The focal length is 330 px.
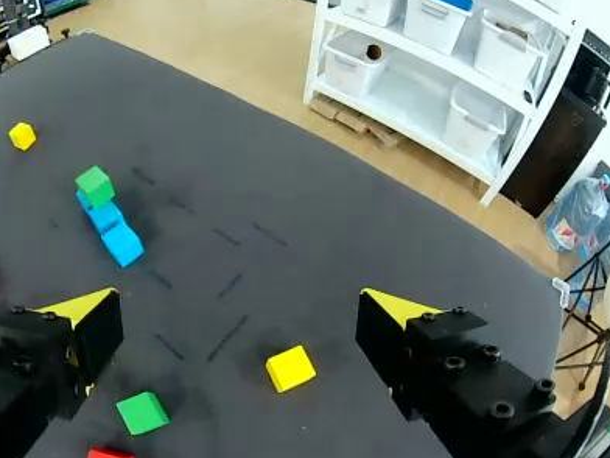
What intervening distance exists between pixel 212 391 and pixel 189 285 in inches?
4.36

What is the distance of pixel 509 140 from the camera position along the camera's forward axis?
56.51 inches

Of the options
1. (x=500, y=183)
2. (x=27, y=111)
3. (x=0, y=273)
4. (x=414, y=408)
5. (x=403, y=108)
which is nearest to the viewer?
(x=414, y=408)

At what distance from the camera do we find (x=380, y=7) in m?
1.149

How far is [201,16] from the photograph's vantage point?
7.678ft

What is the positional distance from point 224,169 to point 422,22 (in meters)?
1.190

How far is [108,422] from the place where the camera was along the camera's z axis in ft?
0.717

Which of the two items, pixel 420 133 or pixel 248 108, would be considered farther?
pixel 420 133

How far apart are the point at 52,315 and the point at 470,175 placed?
72.05 inches

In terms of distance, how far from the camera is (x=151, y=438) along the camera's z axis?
0.222m

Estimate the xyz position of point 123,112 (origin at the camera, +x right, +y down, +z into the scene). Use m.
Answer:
(-0.288, -0.181, 0.445)

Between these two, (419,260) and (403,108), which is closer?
(419,260)

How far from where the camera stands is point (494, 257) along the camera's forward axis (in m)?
0.397

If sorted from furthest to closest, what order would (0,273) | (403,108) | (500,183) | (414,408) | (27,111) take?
(403,108)
(500,183)
(27,111)
(0,273)
(414,408)

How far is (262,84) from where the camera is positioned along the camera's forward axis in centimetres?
179.9

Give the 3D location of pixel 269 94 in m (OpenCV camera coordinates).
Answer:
(-0.186, -0.759, 1.746)

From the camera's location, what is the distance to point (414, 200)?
1.413ft

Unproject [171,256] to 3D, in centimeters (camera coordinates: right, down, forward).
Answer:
(-13.9, 3.2, 32.8)

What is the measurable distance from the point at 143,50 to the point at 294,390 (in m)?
2.437

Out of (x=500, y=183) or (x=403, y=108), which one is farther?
(x=403, y=108)

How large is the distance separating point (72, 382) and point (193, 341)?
9.27 inches

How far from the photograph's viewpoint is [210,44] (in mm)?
2031

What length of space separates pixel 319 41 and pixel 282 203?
1.359 metres
